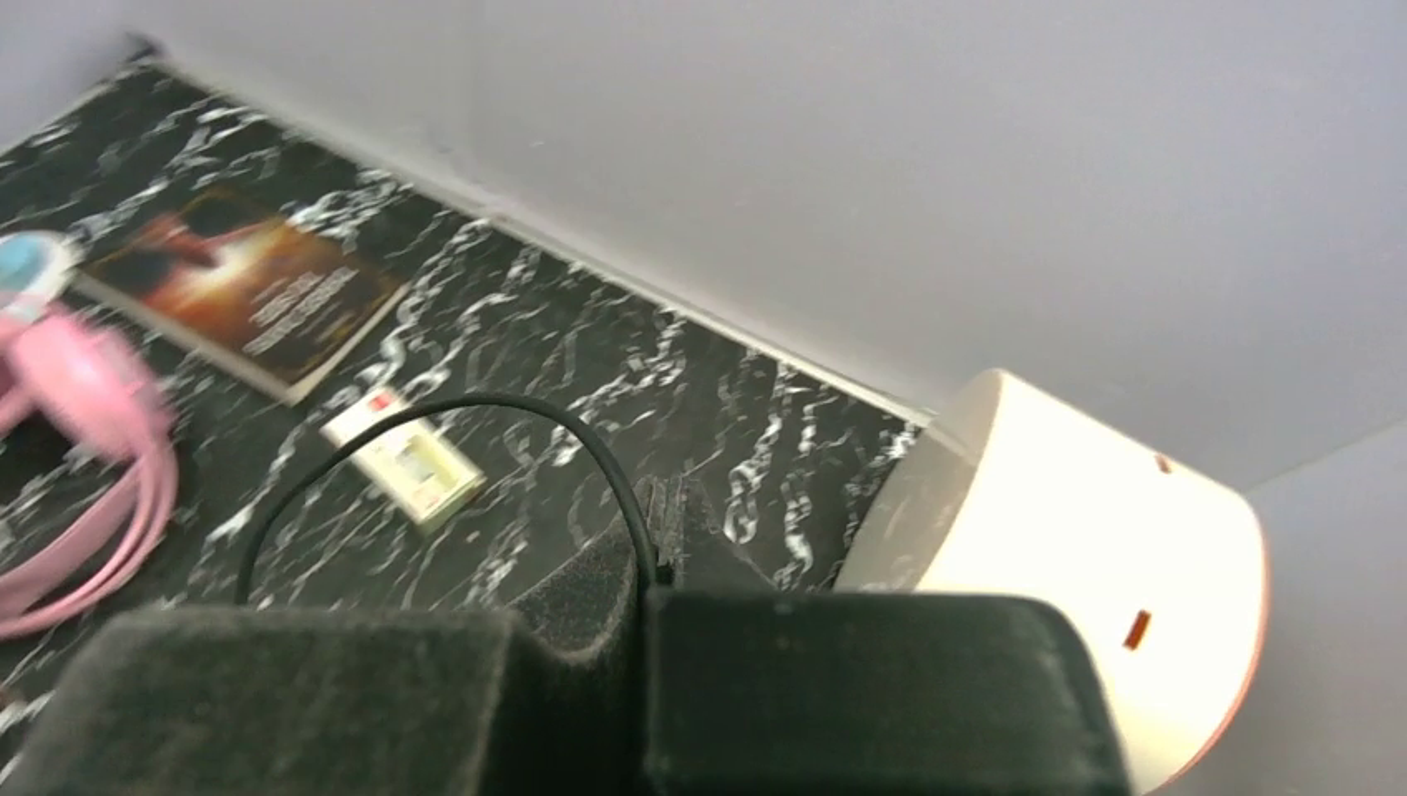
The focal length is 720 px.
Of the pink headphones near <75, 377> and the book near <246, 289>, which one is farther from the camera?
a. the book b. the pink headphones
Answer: a.
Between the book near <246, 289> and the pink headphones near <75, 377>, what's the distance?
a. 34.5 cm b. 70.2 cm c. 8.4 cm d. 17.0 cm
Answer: d.
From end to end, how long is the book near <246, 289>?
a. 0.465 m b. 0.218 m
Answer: b.
